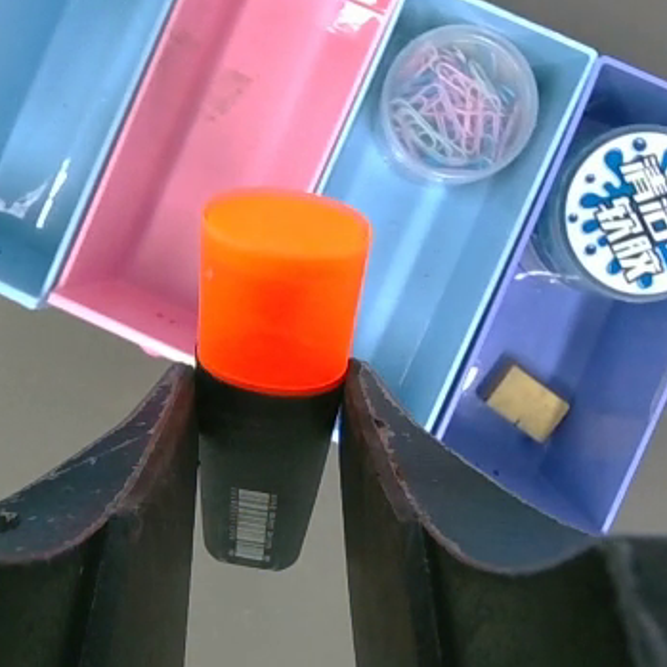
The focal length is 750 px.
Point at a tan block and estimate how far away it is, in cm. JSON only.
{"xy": [518, 398], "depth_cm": 33.2}
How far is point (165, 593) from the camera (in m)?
0.090
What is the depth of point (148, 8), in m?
0.341
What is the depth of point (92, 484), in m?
0.086
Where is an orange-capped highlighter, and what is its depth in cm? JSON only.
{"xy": [281, 274], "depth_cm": 11.7}
